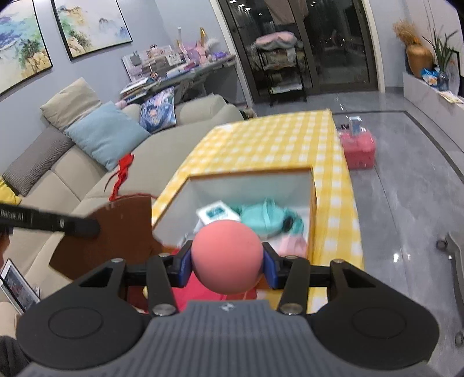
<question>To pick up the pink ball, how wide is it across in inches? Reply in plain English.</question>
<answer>About 1.7 in, judging by the image.</answer>
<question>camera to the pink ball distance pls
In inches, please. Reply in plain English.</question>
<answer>Estimated at 4.9 in.</answer>
